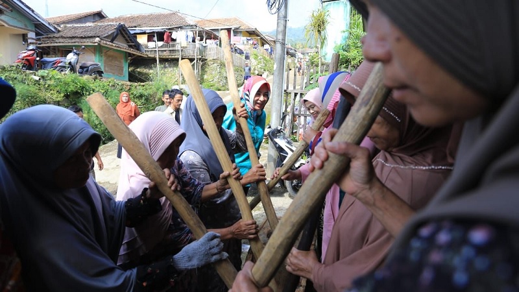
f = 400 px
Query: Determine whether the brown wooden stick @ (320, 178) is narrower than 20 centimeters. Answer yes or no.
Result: yes
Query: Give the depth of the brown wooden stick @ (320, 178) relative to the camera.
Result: 1.314 meters
